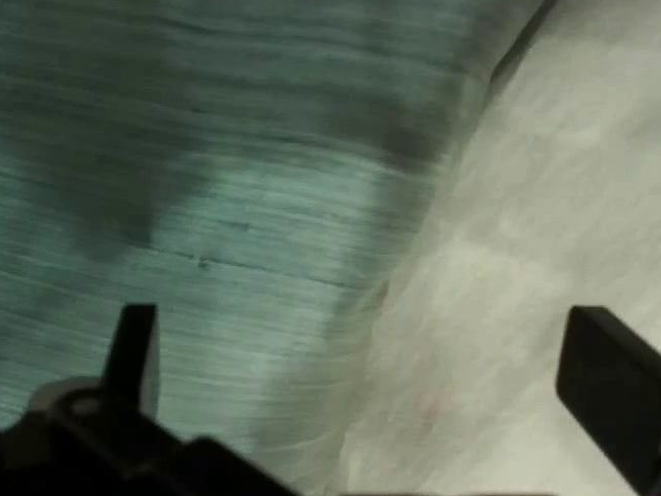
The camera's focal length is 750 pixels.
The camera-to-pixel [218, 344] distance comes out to 19.8 centimetres.
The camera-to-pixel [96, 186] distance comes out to 19.4 centimetres.
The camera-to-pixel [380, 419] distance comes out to 27.9 centimetres.
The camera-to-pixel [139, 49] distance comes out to 19.8 centimetres.
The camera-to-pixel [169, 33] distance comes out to 19.9 centimetres.
